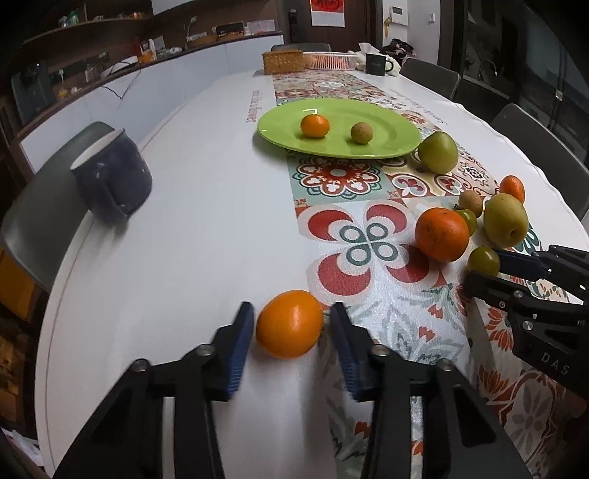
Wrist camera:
The vector from the dark blue mug at column 110, row 177 to the small orange at column 290, row 329 has a length of 8.6 in.
For the white basket at column 333, row 60 versus the small orange at column 290, row 329, closer to the camera is the small orange.
The dark blue mug at column 110, row 177 has a depth from the camera of 6.4 in.
